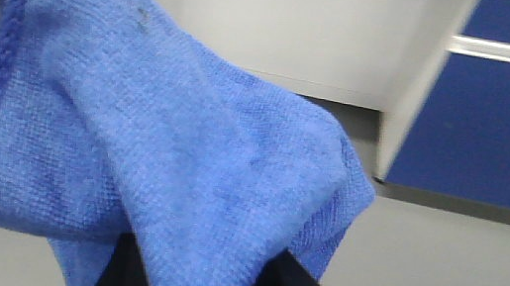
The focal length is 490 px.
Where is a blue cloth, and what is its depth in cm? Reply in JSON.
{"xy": [177, 143], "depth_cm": 10.3}
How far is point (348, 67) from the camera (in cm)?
154.8
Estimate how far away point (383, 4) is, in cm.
136.9
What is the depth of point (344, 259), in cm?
125.2
